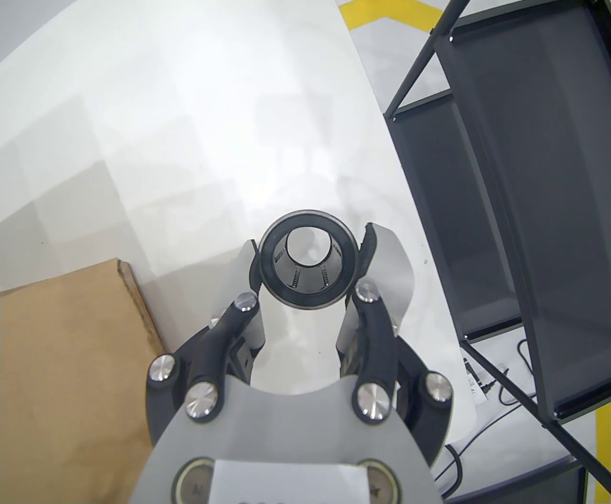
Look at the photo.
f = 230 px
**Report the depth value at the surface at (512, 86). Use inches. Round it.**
14

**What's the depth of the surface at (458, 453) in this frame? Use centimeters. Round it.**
88

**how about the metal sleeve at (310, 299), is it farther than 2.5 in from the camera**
yes

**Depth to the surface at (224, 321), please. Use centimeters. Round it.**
8

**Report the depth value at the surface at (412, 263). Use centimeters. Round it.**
21

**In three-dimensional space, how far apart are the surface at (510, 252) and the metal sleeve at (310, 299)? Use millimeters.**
461

